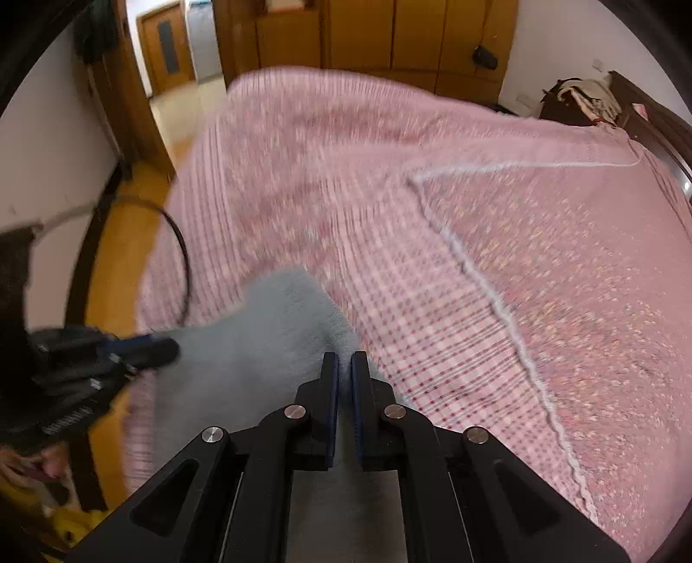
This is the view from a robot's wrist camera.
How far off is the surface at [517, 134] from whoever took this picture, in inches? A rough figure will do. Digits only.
13
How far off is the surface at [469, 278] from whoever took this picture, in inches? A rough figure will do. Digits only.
6
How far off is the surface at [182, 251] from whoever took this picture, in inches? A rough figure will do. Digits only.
7
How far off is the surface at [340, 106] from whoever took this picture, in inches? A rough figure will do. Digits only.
9
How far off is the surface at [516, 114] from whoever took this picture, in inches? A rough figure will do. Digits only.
60
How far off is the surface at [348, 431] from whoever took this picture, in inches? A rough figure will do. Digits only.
4
